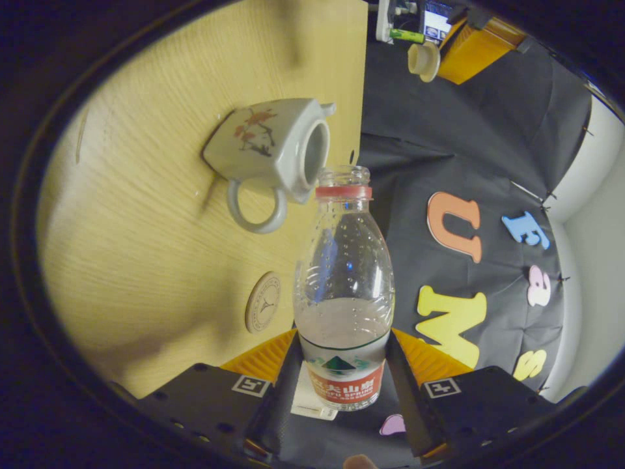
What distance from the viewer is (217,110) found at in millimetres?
141

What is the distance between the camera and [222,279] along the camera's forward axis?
0.226 metres

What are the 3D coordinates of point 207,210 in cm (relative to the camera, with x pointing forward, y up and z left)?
(18.1, 2.6, 10.1)

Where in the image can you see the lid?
(422, 60)

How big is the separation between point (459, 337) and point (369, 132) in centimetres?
117.5

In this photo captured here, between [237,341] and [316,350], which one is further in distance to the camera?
[237,341]

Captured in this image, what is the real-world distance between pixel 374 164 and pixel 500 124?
800mm

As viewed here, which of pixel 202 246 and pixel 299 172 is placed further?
pixel 202 246

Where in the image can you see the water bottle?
(344, 293)

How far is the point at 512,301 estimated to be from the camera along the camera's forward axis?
0.561m

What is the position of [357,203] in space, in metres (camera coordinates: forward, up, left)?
(0.109, 0.019, -0.024)

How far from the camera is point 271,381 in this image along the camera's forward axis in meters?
0.073

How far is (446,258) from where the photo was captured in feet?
2.234

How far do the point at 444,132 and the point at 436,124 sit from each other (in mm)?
75

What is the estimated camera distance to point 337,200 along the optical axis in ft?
0.356

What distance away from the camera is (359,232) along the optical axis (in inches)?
4.24

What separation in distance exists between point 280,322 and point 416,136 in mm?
1145

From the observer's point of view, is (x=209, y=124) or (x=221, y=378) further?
(x=209, y=124)

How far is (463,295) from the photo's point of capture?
601mm
